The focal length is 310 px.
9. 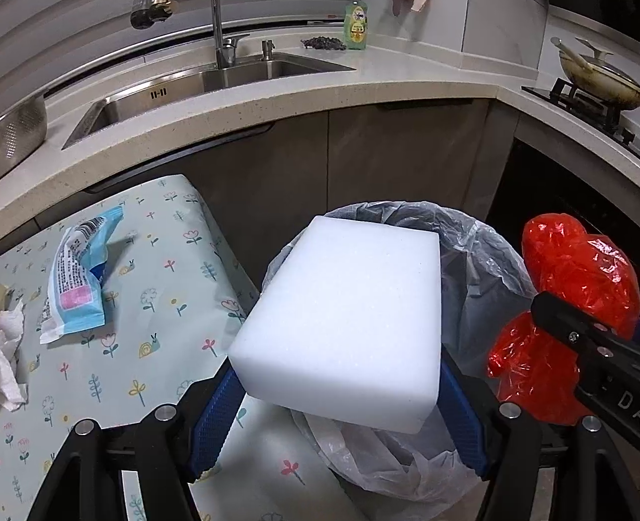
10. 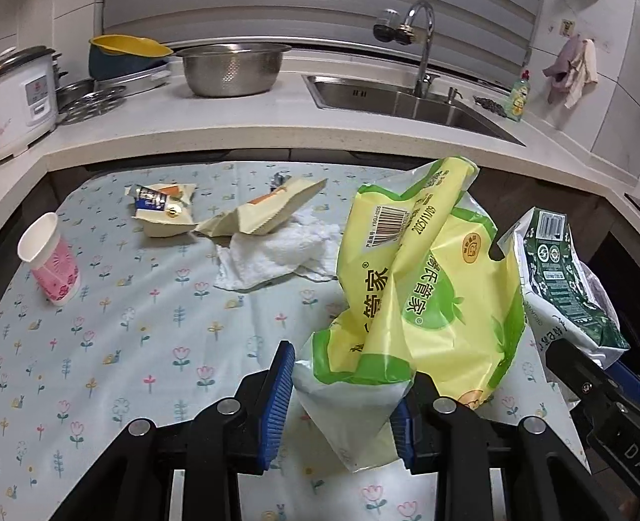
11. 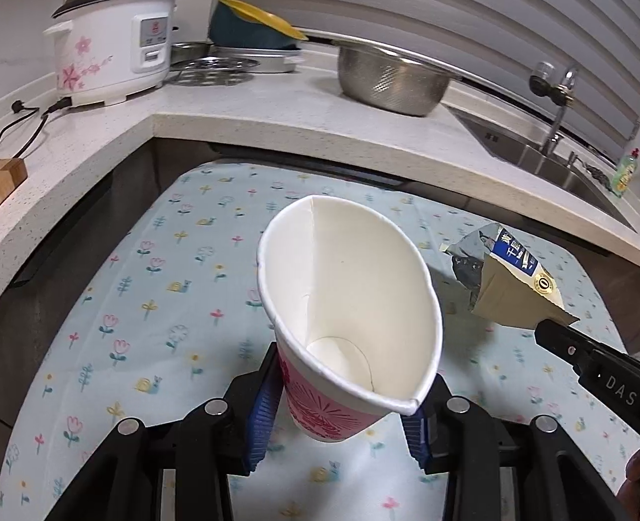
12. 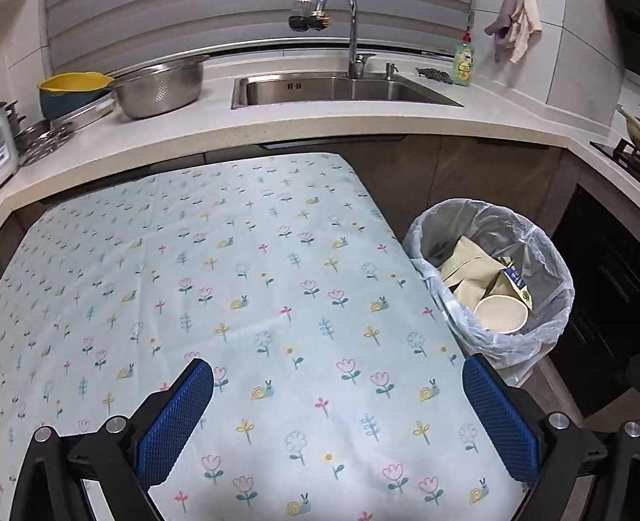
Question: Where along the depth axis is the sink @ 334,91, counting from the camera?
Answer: 92.0 centimeters

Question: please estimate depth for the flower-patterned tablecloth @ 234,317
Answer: 28.0 centimeters

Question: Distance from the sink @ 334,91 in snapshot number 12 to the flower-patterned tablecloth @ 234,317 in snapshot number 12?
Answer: 89.7 centimeters

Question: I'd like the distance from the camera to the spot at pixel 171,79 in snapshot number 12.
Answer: 55.0 centimeters

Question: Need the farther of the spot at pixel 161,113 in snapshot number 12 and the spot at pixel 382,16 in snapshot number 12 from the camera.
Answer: the spot at pixel 382,16 in snapshot number 12

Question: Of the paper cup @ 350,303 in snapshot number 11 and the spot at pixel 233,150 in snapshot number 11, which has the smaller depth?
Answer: the paper cup @ 350,303 in snapshot number 11

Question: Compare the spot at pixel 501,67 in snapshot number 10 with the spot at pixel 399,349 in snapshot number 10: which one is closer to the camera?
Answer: the spot at pixel 399,349 in snapshot number 10

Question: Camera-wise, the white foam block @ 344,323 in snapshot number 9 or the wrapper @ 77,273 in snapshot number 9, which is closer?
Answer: the white foam block

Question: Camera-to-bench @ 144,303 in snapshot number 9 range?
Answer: 21.8 centimeters

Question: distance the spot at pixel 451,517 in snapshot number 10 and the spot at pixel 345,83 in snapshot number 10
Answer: 102.5 centimeters

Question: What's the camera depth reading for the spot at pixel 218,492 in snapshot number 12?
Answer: 16.5 centimeters

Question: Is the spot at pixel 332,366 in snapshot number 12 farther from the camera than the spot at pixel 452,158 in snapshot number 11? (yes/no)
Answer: no

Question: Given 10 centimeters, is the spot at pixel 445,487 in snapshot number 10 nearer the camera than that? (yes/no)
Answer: yes

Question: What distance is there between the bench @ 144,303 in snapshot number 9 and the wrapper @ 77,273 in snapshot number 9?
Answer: 6.3 centimeters

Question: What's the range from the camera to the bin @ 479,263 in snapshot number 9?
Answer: 27.7 centimeters

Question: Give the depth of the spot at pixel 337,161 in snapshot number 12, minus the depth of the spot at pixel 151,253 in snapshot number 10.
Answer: 19.4 centimeters

